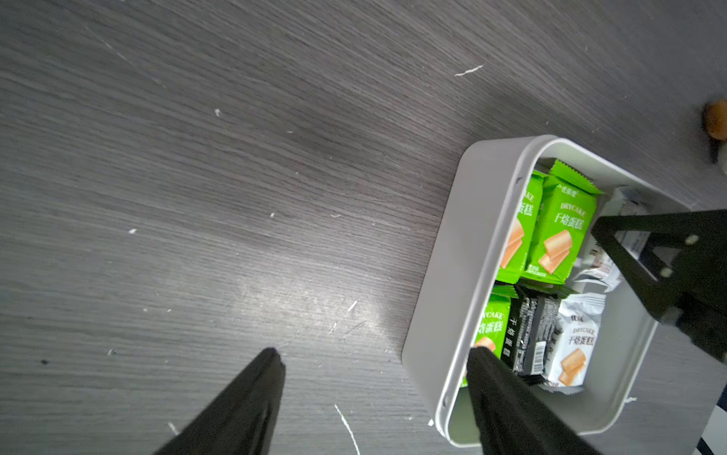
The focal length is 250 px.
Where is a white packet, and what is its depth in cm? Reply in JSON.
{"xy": [571, 343], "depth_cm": 21.0}
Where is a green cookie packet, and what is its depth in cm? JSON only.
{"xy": [493, 326], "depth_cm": 17.6}
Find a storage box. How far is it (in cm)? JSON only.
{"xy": [496, 163], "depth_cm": 14.8}
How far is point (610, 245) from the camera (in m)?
0.18
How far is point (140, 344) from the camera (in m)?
0.14
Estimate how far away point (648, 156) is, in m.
0.25
